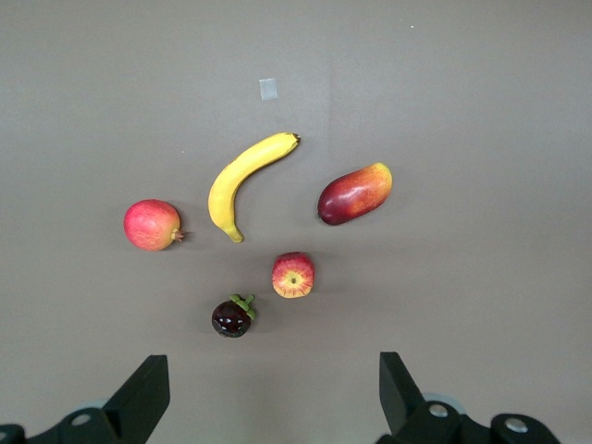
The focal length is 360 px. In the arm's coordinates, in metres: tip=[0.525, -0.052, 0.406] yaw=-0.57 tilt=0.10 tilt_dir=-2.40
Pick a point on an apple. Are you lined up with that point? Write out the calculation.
Apple: pixel (292, 275)
Going straight down, the gripper lands at: (298, 218)
Gap right in the picture ≈ -0.008 m
Gap up in the picture ≈ -0.074 m
Picture right, in the arm's axes = (cos(yaw), sin(yaw)) = (cos(-0.57), sin(-0.57)) = (0.842, -0.540)
Picture up, in the arm's axes = (-sin(yaw), cos(yaw)) = (0.540, 0.842)
Move = gap right × picture right + gap up × picture up = -0.008 × (0.842, -0.540) + (-0.074) × (0.540, 0.842) = (-0.047, -0.058) m
New position = tip + move = (0.525, -0.052) + (-0.047, -0.058) = (0.478, -0.110) m
Length of the move = √((-0.047)² + (-0.058)²) = 0.075 m
Lined up (within 0.02 m)? 0.075 ≥ 0.02, so no
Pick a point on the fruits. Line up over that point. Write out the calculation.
Fruits: pixel (231, 319)
Going straight down, the gripper lands at: (298, 218)
Gap right in the picture ≈ -0.104 m
Gap up in the picture ≈ -0.146 m
Picture right, in the arm's axes = (cos(yaw), sin(yaw)) = (cos(-0.57), sin(-0.57)) = (0.842, -0.540)
Picture up, in the arm's axes = (-sin(yaw), cos(yaw)) = (0.540, 0.842)
Move = gap right × picture right + gap up × picture up = -0.104 × (0.842, -0.540) + (-0.146) × (0.540, 0.842) = (-0.166, -0.067) m
New position = tip + move = (0.525, -0.052) + (-0.166, -0.067) = (0.359, -0.119) m
Length of the move = √((-0.166)² + (-0.067)²) = 0.179 m
Lined up before the move (within 0.02 m)? 0.179 ≥ 0.02, so no
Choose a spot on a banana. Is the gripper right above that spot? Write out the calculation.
Banana: pixel (242, 178)
Going straight down, the gripper lands at: (298, 218)
Gap right in the picture ≈ -0.081 m
Gap up in the picture ≈ 0.065 m
Picture right, in the arm's axes = (cos(yaw), sin(yaw)) = (cos(-0.57), sin(-0.57)) = (0.842, -0.540)
Picture up, in the arm's axes = (-sin(yaw), cos(yaw)) = (0.540, 0.842)
Move = gap right × picture right + gap up × picture up = -0.081 × (0.842, -0.540) + 0.065 × (0.540, 0.842) = (-0.033, 0.098) m
New position = tip + move = (0.525, -0.052) + (-0.033, 0.098) = (0.492, 0.046) m
Length of the move = √((-0.033)² + 0.098²) = 0.103 m
Lined up (within 0.02 m)? 0.103 ≥ 0.02, so no
